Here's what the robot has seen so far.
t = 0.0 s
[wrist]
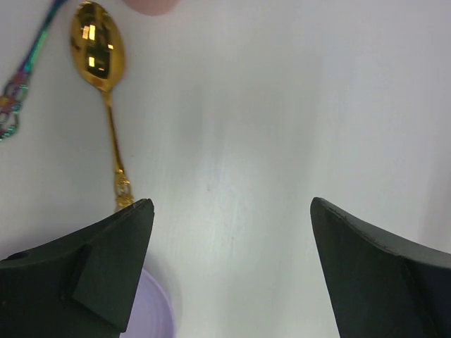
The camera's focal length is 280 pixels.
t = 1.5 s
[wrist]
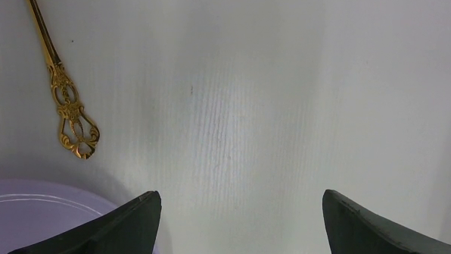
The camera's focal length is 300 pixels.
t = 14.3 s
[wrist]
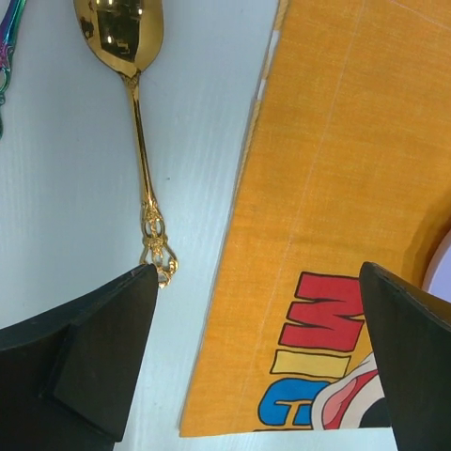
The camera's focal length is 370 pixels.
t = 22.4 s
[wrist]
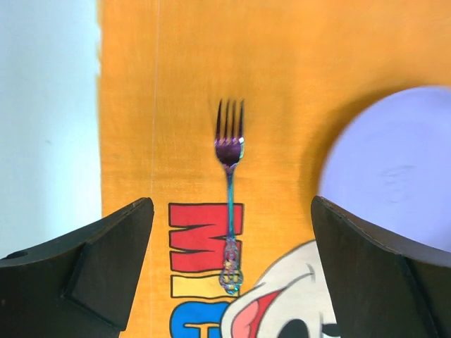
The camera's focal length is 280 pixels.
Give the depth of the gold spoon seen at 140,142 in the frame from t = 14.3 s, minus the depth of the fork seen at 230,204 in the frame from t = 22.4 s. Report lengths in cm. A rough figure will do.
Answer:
-5 cm.
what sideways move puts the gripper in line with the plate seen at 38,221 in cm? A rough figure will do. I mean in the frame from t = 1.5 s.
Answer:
14 cm to the left.
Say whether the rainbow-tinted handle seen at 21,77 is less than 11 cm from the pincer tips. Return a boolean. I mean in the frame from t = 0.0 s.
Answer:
False
